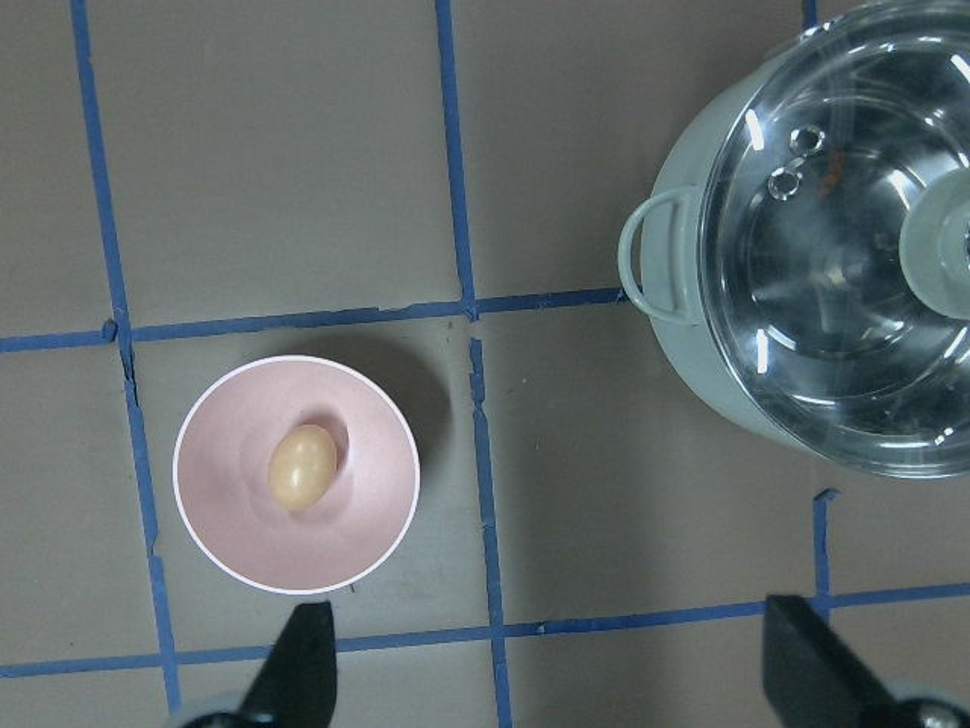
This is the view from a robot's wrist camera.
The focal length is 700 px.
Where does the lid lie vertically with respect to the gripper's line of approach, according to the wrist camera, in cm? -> up 11.6 cm
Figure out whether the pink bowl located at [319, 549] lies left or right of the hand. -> left
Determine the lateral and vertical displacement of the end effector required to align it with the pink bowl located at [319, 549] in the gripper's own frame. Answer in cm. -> left 12.8 cm / down 9.9 cm
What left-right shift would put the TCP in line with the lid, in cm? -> right 20.2 cm
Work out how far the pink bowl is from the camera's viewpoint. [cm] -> ~47.0 cm
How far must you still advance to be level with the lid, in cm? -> ~29.3 cm
